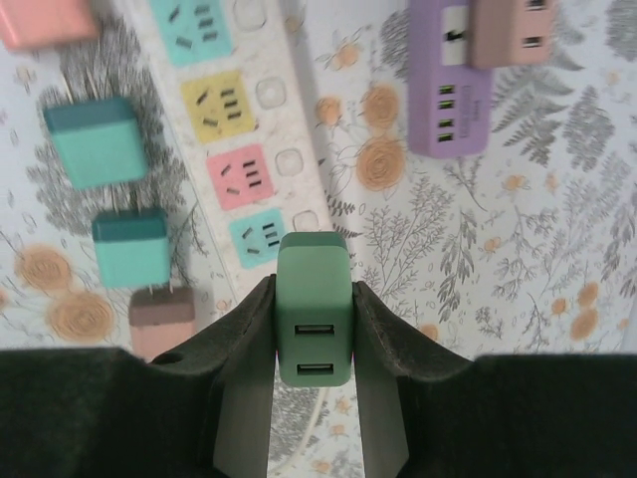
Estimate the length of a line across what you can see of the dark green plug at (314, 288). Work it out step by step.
Physical size: about 5.3 cm
Opposite edges: (314, 232), (314, 386)
Size in the image = 386 - 232 = 154 px
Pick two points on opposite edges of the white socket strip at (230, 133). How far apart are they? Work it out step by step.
Physical size: about 7.5 cm
Opposite edges: (181, 151), (302, 107)
Size in the image = sqrt((302 - 181)^2 + (151 - 107)^2) = 129 px
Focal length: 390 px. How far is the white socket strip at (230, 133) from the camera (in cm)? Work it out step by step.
Depth = focal length * physical size / size in the image = 390 * 7.5 / 129 = 22.7 cm
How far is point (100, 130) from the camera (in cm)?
20.9
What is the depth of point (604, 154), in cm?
36.2
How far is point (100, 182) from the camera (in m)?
0.219
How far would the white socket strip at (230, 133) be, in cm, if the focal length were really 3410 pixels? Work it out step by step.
Depth = focal length * physical size / size in the image = 3410 * 7.5 / 129 = 198.3 cm
